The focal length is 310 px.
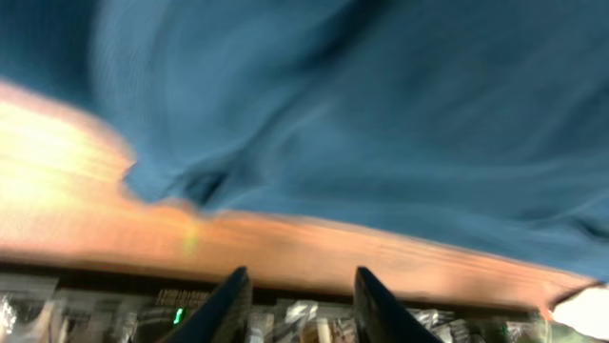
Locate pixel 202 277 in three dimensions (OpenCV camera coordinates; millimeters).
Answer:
(-104, 106, 311)

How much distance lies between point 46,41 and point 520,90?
0.220m

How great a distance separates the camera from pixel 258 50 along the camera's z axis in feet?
0.434

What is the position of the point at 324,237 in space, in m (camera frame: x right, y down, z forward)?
(0.016, 0.057, 0.269)

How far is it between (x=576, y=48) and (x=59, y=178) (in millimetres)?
284

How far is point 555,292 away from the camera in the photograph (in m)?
0.474

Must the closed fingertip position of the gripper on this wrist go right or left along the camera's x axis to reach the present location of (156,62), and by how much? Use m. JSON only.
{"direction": "left", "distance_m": 0.063}

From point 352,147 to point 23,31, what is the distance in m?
0.157

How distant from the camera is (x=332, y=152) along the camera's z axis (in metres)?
0.186

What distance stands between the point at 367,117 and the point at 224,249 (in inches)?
6.90

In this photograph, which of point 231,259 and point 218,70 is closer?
point 218,70

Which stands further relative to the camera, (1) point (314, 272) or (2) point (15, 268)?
(1) point (314, 272)

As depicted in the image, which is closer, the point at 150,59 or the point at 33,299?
the point at 150,59

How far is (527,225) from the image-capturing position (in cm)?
28.4

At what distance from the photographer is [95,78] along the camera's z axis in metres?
0.135

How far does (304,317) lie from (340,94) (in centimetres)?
28.6

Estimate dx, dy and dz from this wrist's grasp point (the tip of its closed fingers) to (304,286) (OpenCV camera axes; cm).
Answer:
(-0.1, 9.7, 26.0)

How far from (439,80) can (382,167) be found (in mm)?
66

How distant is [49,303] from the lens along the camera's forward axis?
10.12 inches

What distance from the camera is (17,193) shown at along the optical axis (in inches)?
7.46

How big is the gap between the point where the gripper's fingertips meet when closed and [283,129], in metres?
0.093

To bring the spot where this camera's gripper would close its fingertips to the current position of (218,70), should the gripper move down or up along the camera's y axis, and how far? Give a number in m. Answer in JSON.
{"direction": "up", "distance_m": 0.079}

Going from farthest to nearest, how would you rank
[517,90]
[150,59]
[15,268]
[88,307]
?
[88,307], [15,268], [517,90], [150,59]

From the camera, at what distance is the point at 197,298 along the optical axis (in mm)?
294

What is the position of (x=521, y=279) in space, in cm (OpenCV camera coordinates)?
(29.0, 14.4, 40.9)

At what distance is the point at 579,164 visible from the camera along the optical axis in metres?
0.216

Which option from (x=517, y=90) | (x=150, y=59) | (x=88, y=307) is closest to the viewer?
(x=150, y=59)
